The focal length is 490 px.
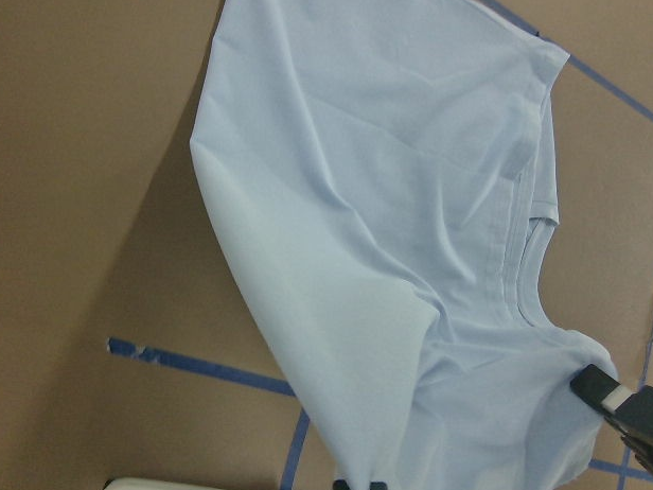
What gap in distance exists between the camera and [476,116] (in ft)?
1.74

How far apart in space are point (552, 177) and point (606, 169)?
60mm

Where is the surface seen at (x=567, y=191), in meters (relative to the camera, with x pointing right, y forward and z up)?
(0.265, 0.543, 0.059)

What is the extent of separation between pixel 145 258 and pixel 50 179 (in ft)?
0.26

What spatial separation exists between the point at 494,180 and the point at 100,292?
1.347 ft

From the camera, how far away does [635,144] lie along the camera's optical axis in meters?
0.58

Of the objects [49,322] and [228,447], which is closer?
[49,322]

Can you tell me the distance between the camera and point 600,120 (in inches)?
22.02

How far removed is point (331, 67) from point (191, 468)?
329 mm

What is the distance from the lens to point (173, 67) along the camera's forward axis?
35.2 cm

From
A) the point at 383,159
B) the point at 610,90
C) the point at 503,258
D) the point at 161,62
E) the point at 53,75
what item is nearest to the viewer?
the point at 53,75

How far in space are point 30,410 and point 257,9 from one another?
0.32 m

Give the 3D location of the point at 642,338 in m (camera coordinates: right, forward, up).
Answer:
(0.376, 0.584, -0.112)

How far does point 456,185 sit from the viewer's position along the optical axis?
494mm

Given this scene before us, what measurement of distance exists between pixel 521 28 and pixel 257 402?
1.600 ft

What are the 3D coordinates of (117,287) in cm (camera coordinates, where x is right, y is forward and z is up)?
(-14.4, 33.9, -3.0)

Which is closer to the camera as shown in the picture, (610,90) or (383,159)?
(383,159)

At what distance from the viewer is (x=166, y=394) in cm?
35.4

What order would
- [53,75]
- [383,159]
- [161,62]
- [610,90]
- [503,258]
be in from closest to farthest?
[53,75] < [161,62] < [383,159] < [503,258] < [610,90]

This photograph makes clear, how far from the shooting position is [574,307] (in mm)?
543

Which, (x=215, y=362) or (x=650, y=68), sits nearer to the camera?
(x=215, y=362)

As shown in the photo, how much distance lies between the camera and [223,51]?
35.8cm

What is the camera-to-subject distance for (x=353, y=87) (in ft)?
1.39
